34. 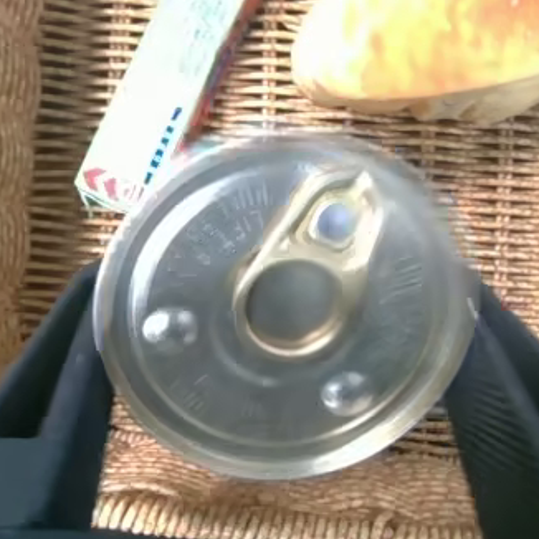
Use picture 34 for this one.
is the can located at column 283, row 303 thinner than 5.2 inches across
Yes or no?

Yes

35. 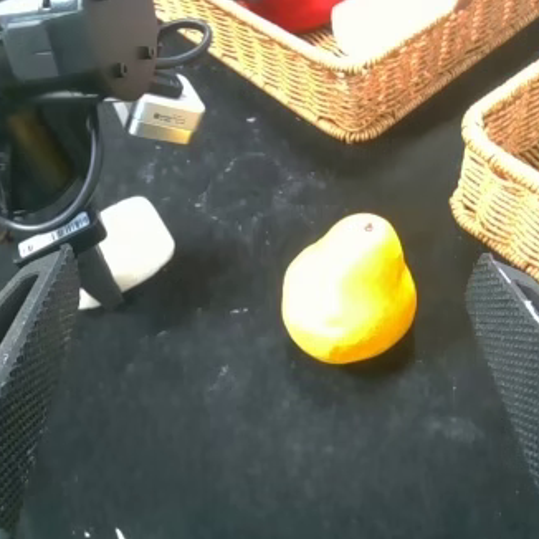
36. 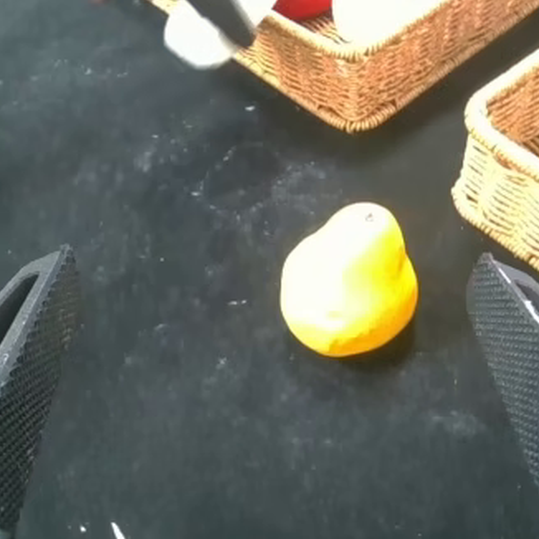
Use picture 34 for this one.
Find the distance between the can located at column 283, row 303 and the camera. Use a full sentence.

The camera is separated from the can located at column 283, row 303 by 3.7 inches.

